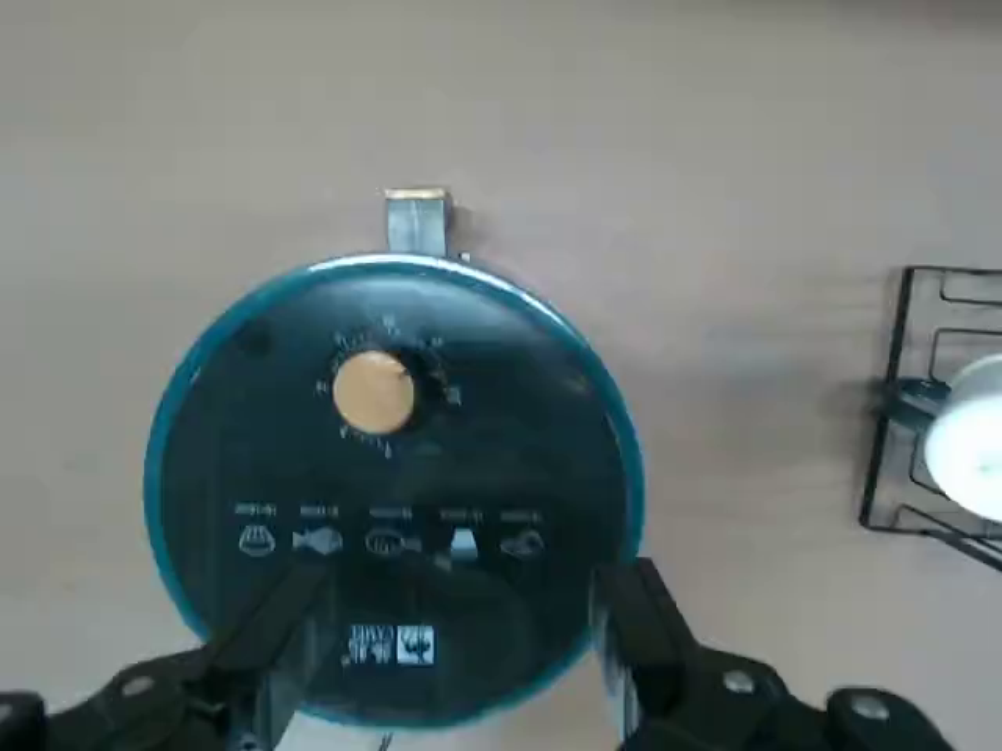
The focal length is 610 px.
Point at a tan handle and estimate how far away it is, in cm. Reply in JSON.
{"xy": [374, 393], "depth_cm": 22.3}
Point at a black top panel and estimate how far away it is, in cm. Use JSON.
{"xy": [390, 515], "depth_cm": 25.0}
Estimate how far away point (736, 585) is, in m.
0.54
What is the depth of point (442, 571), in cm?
25.5
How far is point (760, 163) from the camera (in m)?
0.48
